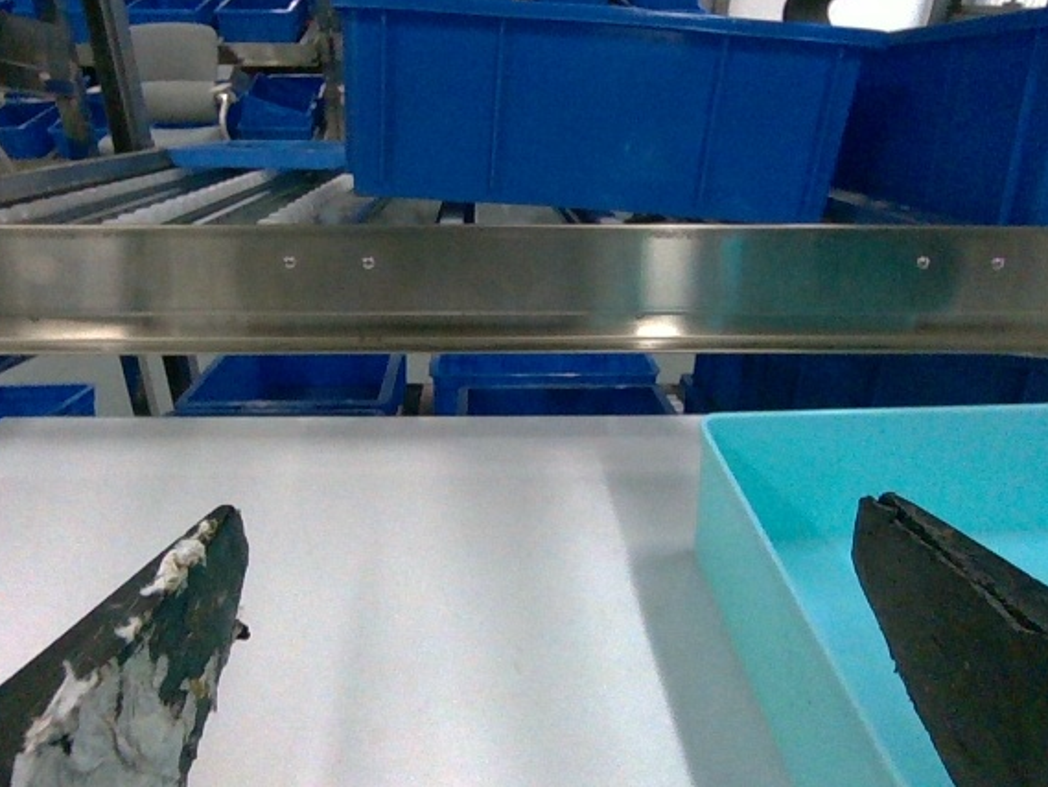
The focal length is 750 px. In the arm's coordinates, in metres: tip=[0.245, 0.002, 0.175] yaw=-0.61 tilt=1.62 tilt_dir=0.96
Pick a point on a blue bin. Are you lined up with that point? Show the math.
Blue bin: pixel (772, 603)
Spot straight below the gripper: below the picture
Error right in the picture: about 0.124 m
Error up in the picture: about 0.179 m
Picture right, in the arm's axes = (cos(yaw), sin(yaw)) = (cos(-0.61), sin(-0.61)) = (0.820, -0.573)
Picture up, in the arm's axes = (-sin(yaw), cos(yaw)) = (0.573, 0.820)
Move = error right * picture right + error up * picture up = 0.124 * (0.820, -0.573) + 0.179 * (0.573, 0.820) = (0.204, 0.076) m
New position = tip + move = (0.245, 0.002) + (0.204, 0.076) = (0.449, 0.078) m
Length of the move = sqrt(0.204^2 + 0.076^2) = 0.218 m
Lined up (within 0.02 m)? 0.218 >= 0.02, so no
